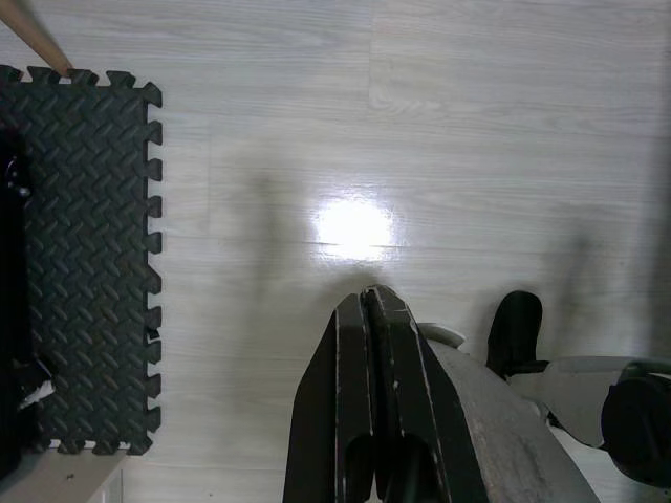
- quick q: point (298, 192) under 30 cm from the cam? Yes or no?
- No
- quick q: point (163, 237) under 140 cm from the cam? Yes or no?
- Yes
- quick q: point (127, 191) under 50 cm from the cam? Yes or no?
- No
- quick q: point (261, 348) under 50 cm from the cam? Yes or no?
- No
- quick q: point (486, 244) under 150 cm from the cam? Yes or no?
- Yes
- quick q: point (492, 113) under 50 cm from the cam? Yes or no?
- No
